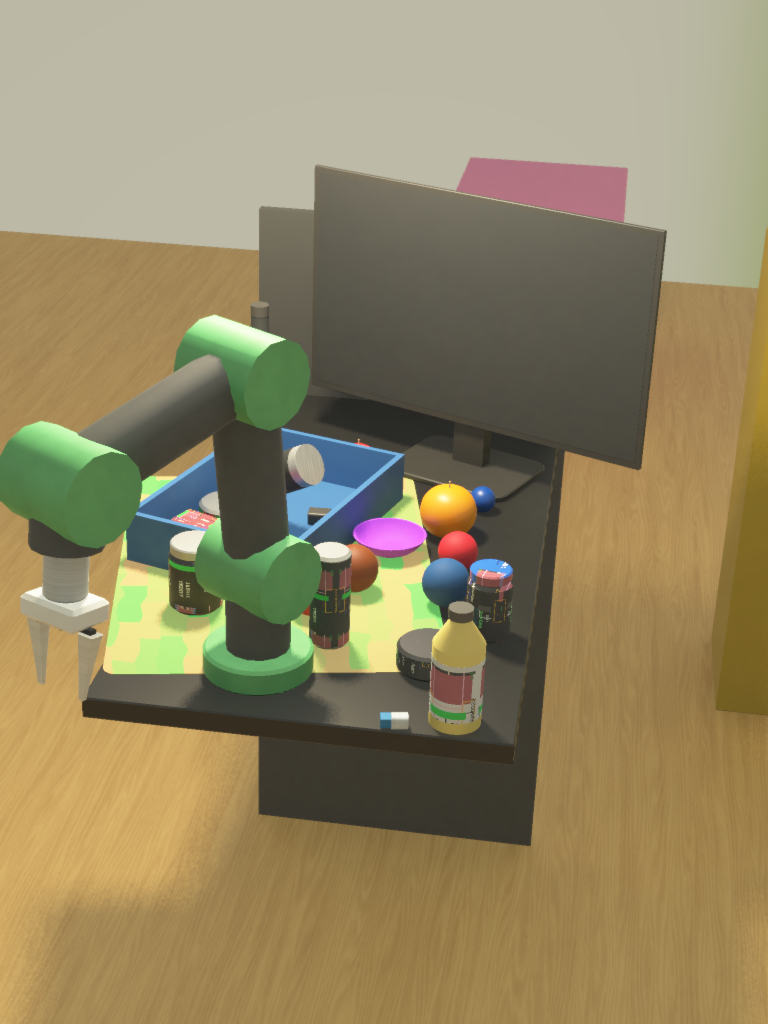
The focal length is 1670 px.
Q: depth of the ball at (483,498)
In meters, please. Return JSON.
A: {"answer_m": 2.54}
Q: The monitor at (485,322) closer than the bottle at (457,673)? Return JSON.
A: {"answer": false}
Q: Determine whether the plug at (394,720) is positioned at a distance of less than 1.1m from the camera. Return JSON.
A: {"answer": false}
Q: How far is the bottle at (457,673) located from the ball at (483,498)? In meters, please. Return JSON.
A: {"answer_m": 0.62}
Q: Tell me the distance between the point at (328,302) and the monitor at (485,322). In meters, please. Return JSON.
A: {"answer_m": 0.29}
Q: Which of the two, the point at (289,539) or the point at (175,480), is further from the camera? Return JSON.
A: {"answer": "point at (175,480)"}
